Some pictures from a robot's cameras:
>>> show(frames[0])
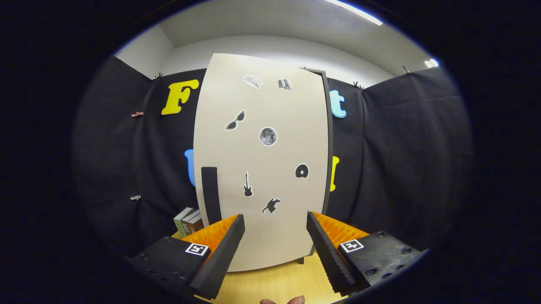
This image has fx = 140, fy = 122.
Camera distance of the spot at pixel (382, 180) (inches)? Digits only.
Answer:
34.6
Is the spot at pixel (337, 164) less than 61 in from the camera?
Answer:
Yep
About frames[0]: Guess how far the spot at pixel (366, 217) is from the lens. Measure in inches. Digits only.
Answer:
38.3
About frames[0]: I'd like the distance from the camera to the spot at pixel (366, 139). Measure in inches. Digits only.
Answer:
42.0
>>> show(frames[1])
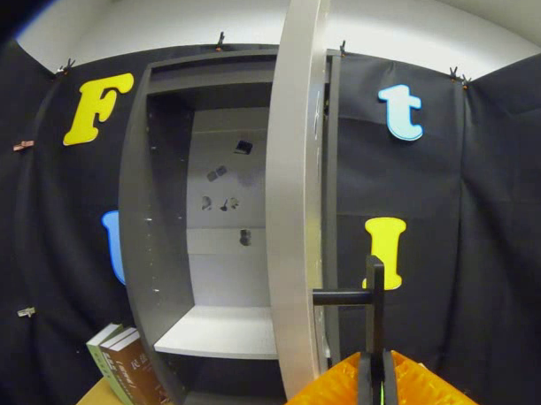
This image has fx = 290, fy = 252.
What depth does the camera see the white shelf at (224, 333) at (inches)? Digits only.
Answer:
21.7
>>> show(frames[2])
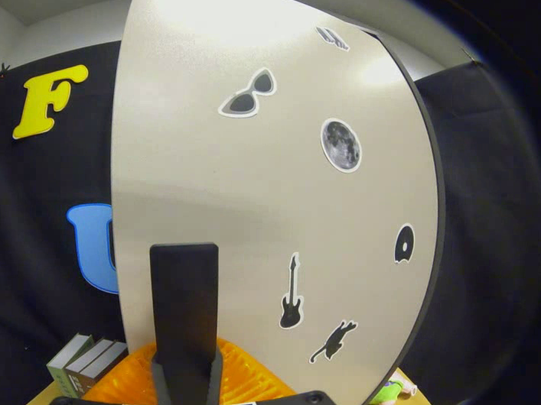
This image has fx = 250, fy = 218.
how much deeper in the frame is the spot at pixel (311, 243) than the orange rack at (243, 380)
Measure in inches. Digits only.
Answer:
3.8
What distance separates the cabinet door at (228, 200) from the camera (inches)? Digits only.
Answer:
6.1
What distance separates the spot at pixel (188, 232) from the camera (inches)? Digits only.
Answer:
5.5
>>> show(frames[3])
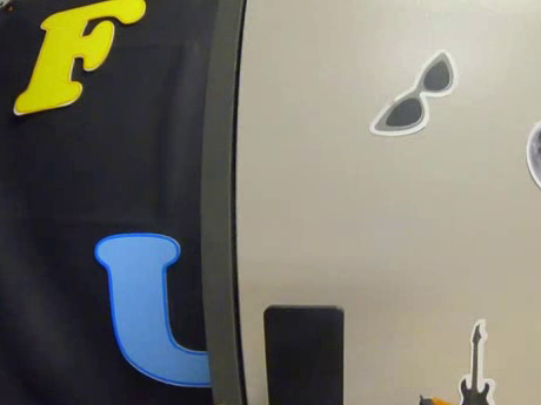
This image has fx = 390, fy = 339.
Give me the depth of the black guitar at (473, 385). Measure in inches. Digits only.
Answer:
5.5
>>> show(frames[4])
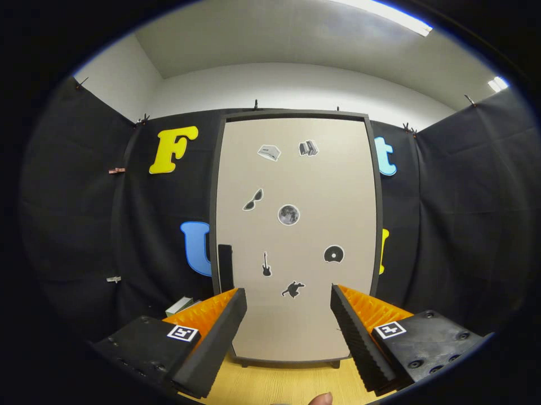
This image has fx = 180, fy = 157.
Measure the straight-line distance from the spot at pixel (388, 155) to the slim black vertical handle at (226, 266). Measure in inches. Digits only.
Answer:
48.0
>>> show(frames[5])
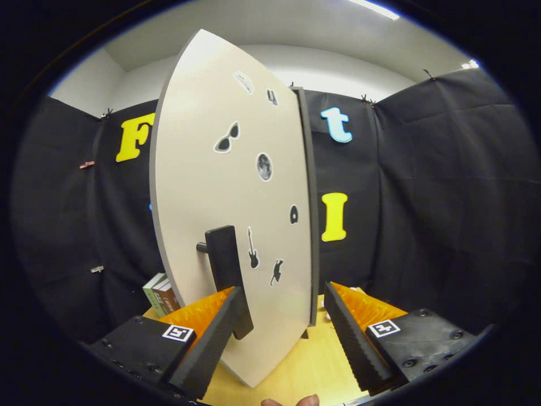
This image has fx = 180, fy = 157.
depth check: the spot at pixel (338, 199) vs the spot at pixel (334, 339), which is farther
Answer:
spot at pixel (338, 199)
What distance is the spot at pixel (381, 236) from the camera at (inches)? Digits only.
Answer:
44.0
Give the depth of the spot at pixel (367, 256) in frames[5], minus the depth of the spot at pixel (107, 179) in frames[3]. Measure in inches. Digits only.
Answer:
19.5
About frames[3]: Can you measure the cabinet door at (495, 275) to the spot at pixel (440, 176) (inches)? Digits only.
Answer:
2.3
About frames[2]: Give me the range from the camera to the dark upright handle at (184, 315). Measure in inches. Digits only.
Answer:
4.0
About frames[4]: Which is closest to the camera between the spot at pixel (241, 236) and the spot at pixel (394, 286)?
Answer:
spot at pixel (241, 236)
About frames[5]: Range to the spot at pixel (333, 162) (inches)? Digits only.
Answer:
41.9
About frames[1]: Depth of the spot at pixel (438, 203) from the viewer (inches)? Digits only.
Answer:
42.2
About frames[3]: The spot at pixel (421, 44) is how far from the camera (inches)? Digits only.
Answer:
6.6
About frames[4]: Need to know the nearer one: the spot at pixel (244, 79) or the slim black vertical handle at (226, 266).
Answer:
slim black vertical handle at (226, 266)
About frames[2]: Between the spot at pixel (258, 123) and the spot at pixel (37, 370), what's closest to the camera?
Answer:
spot at pixel (258, 123)
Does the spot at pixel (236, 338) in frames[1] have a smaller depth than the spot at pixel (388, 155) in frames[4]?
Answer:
Yep
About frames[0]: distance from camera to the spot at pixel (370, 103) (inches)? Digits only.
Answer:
37.5
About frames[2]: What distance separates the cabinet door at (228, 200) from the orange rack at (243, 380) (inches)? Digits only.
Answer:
4.6
